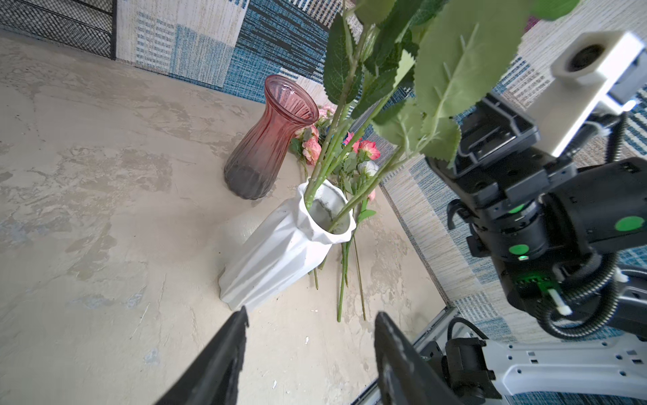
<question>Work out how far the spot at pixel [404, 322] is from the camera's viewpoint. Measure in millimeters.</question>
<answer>549</answer>
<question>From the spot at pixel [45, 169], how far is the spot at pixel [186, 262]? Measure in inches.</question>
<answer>8.7</answer>
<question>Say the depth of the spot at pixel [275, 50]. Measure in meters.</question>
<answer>0.626</answer>
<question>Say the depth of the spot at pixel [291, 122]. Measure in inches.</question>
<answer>13.6</answer>
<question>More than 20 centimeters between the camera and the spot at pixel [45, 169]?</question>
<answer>yes</answer>
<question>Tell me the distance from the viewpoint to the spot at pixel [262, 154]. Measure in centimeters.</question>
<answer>39.8</answer>
